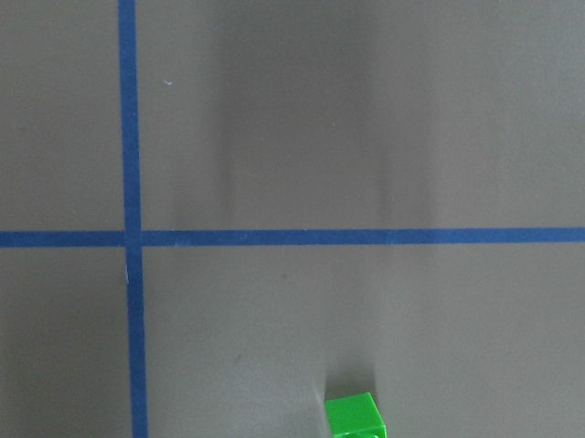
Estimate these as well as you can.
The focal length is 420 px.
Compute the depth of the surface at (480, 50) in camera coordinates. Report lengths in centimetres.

Looks like 26.5cm.

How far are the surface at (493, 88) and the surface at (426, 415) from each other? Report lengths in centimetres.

~22.1cm

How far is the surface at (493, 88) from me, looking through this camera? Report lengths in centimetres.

Estimated at 26.8cm.

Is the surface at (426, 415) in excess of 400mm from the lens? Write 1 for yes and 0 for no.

0

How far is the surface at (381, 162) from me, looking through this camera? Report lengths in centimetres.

Close to 26.7cm.

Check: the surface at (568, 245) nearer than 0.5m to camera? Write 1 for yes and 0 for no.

1

